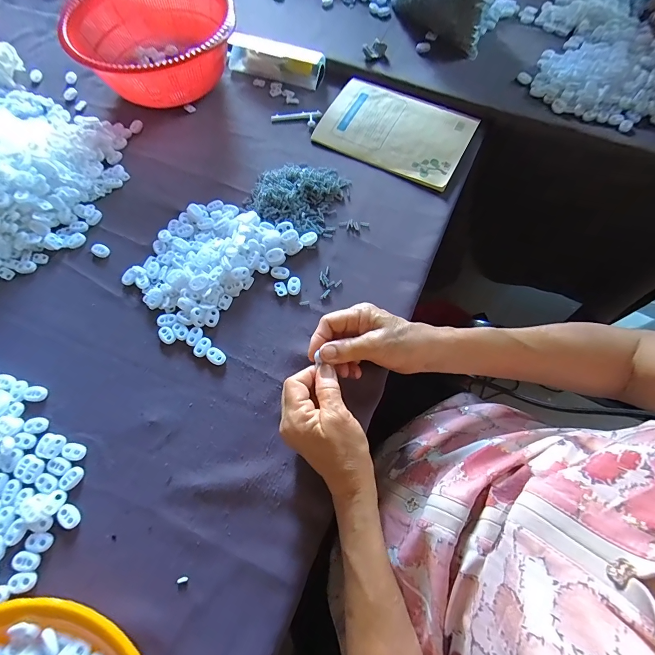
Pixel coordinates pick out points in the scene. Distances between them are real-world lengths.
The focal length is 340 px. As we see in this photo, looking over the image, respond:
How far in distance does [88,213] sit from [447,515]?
1.748ft

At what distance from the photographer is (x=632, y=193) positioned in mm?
539

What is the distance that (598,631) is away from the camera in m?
0.157

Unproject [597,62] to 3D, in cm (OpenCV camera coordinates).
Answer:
(41.2, -40.5, 52.1)

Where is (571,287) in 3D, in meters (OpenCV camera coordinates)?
(0.556, -0.091, 0.778)

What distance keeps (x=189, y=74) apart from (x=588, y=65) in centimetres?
58.8

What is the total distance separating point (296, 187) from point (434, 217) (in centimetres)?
18.5

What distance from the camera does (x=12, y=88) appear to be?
553 millimetres

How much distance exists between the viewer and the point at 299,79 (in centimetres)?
56.4

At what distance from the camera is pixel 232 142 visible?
51.6 cm

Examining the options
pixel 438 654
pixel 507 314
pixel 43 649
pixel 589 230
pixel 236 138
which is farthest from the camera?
pixel 507 314

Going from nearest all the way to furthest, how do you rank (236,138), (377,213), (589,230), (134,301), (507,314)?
(134,301), (377,213), (236,138), (589,230), (507,314)

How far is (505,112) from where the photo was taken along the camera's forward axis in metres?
0.507

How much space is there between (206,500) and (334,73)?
64.1 cm

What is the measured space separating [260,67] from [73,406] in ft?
1.877

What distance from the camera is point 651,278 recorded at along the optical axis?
0.654 metres

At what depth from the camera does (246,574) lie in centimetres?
29.9

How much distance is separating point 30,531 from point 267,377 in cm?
25.3

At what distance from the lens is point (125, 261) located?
0.427 meters

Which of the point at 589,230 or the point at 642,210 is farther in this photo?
the point at 589,230

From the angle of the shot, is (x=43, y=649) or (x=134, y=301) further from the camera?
(x=134, y=301)

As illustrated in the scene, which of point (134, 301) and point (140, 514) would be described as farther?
point (134, 301)

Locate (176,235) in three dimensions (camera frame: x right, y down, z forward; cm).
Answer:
(-19.1, -11.7, 43.3)
